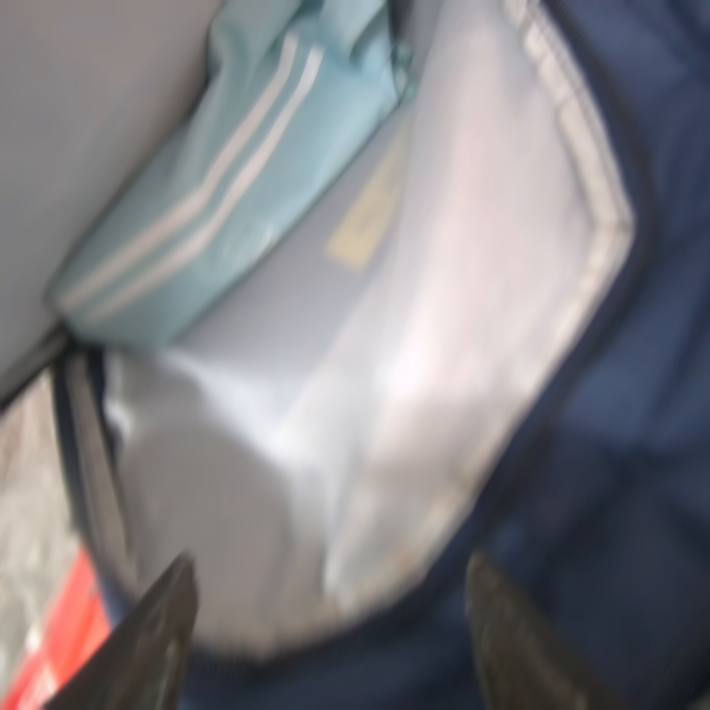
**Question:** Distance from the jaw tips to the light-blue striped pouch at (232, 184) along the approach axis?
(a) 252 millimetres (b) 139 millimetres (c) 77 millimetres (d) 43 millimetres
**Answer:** (b) 139 millimetres

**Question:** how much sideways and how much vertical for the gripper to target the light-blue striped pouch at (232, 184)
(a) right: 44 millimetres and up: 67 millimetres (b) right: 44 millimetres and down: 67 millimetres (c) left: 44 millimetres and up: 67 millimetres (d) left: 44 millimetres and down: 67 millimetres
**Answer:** (c) left: 44 millimetres and up: 67 millimetres

